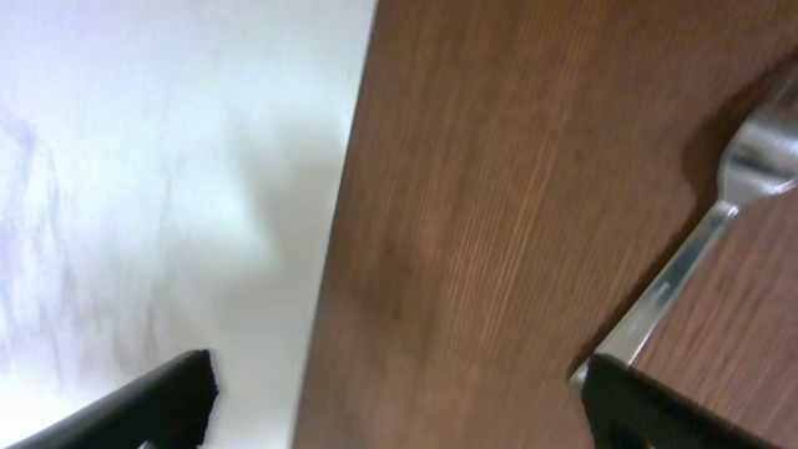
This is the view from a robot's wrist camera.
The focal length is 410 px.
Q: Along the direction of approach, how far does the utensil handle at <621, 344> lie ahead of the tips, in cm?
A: 8.9 centimetres along the approach axis.
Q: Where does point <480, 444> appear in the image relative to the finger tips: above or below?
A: Point <480, 444> appears below the finger tips in the image.
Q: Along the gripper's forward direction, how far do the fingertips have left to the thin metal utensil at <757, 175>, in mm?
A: It's 90 millimetres.
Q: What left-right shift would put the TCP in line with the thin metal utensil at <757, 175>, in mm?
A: It comes to 151 millimetres to the right.
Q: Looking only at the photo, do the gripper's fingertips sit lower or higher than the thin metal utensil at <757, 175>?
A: The gripper's fingertips are lower in the photo.
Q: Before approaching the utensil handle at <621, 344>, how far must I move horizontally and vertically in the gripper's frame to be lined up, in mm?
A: It's 115 millimetres to the right and 70 millimetres down.
